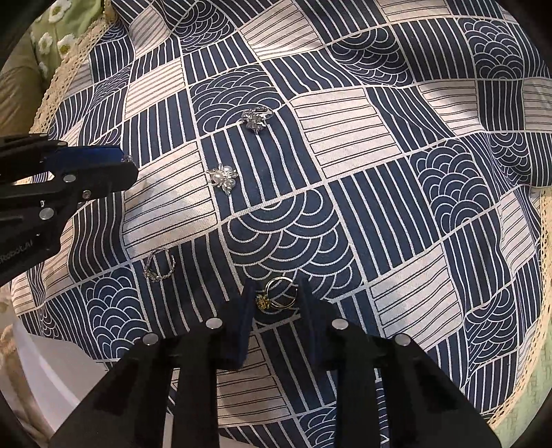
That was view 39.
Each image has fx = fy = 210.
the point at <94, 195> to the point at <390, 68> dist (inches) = 10.4
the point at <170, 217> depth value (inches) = 5.2
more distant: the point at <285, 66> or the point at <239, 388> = point at <285, 66>
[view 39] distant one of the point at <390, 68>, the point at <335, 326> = point at <390, 68>
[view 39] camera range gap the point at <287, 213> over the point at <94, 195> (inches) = 2.0
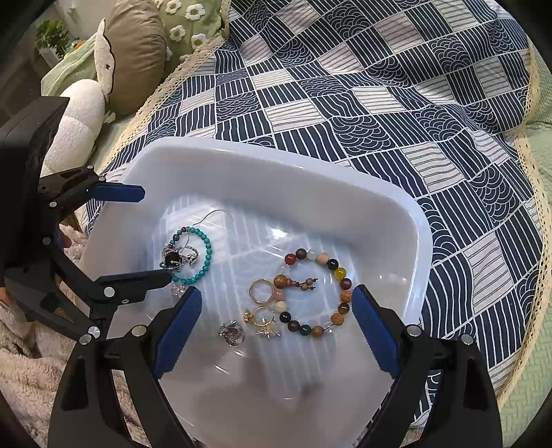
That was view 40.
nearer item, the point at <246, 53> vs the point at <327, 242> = point at <327, 242>
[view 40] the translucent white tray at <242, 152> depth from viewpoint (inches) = 6.0
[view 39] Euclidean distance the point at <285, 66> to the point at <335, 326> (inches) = 8.1
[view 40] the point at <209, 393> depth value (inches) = 5.8
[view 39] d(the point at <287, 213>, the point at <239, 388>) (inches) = 4.8
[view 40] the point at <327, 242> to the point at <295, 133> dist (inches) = 5.9
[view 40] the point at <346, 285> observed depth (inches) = 6.4
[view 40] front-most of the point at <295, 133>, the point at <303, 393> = point at <303, 393>
